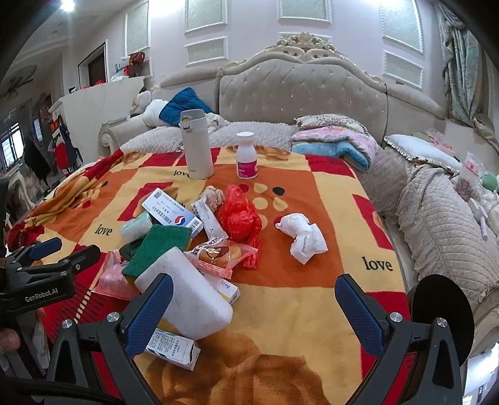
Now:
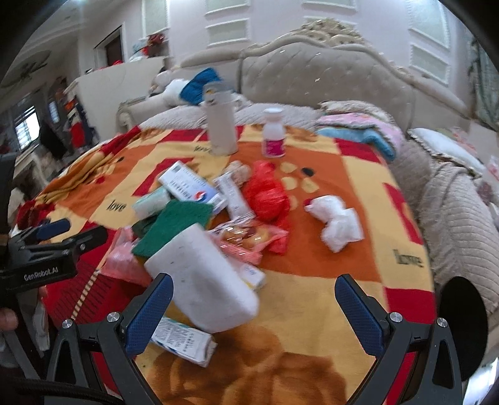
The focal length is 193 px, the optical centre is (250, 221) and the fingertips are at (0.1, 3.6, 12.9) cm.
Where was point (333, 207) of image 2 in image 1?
[299, 223]
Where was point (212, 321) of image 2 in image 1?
[194, 329]
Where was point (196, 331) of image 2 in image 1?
[180, 338]
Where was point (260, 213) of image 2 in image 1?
[232, 234]
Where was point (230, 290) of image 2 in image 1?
[208, 302]
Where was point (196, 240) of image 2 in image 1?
[177, 259]
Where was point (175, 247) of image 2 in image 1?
[159, 267]
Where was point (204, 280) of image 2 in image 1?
[185, 294]
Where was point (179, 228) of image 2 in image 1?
[162, 250]
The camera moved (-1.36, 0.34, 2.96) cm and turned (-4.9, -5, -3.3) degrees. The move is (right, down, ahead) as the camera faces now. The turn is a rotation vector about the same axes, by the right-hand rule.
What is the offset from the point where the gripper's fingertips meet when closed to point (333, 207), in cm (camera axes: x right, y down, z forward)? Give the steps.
In image 1: (299, 223)
Lens distortion: too large to triangulate
Estimated depth ≈ 22.7 cm
Right of the camera ≈ 10.4 cm
Down from the camera ≈ -1.8 cm
Offset = (right, down, depth) - fingertips = (10.4, -1.8, 22.7) - (0.1, 3.6, 12.9) = (10.3, -5.4, 9.8) cm
Would the fingertips close on that exact spot? no
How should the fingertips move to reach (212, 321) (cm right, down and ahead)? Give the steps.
In image 1: (194, 329)
Lens distortion: too large to triangulate
Estimated depth ≈ 14.0 cm
Right of the camera ≈ -3.1 cm
Down from the camera ≈ 8.2 cm
Offset = (right, down, depth) - fingertips = (-3.1, 8.2, 14.0) - (0.1, 3.6, 12.9) = (-3.2, 4.6, 1.1) cm
Would the fingertips close on that exact spot? no
